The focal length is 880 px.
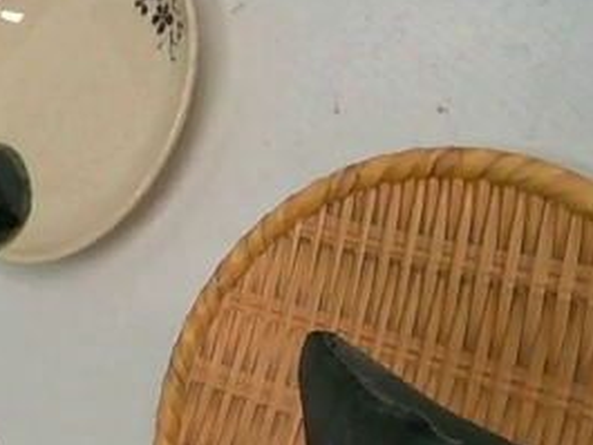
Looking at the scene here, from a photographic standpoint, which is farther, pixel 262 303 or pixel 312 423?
pixel 262 303

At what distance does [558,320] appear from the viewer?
247 mm

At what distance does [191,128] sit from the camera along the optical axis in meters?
0.348

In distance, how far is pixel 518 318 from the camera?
255 millimetres

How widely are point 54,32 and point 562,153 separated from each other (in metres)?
0.233

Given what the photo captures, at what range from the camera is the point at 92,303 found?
13.82 inches

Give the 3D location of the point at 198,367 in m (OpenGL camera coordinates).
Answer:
(-0.034, -0.050, -0.299)

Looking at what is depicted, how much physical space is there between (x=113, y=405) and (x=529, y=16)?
200 millimetres

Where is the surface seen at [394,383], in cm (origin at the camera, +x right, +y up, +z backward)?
(1.3, -2.1, -12.0)

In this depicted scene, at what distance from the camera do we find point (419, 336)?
0.270 metres

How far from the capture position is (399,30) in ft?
1.027

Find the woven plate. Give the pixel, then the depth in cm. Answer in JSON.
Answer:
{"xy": [491, 307], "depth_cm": 26.0}

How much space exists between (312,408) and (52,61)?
291 millimetres

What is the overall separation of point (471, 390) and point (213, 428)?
0.284 feet

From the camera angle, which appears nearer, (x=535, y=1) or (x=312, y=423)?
(x=312, y=423)

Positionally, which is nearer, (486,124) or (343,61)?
(486,124)

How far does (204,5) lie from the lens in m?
0.361

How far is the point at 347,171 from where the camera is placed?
0.924ft
